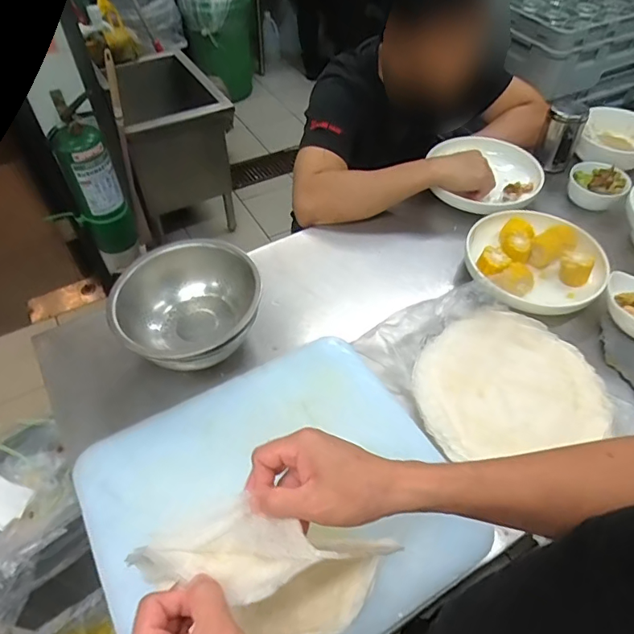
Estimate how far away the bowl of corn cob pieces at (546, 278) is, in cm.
80.1
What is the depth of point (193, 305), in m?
0.633
